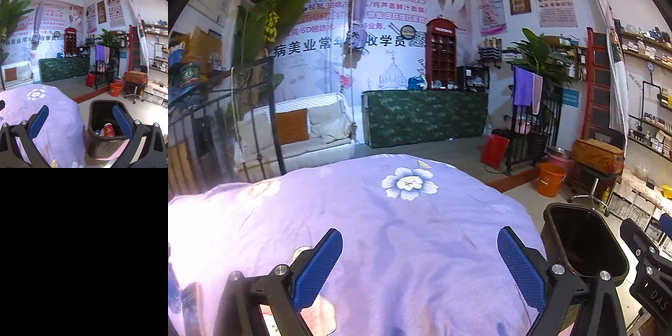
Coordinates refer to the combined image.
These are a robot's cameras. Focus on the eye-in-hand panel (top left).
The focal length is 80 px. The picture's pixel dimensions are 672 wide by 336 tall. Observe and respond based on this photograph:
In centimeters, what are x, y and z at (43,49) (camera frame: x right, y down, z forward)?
(-141.0, -120.4, 231.9)

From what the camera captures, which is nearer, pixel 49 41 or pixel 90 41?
pixel 49 41

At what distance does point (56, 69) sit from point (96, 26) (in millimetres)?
2212

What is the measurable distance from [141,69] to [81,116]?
63.84 inches

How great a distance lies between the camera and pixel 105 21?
82.53 inches

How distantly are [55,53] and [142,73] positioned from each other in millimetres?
2742

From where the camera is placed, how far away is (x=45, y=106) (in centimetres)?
9.9

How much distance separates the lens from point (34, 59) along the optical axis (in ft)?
7.353

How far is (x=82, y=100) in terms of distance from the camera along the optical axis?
155.0 cm

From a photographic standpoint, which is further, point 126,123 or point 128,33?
point 128,33

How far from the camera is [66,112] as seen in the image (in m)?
0.308

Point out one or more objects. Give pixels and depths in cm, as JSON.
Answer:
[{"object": "dark rectangular plastic bin", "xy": [93, 142], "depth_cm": 25.0}]

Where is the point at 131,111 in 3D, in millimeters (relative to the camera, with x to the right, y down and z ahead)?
(849, 486, 1169)

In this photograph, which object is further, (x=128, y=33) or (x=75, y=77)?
(x=75, y=77)

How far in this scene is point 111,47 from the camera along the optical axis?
184.7cm

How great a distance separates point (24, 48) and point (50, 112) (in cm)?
272.2

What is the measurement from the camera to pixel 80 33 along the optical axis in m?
2.997

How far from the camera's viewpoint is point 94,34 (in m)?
2.641
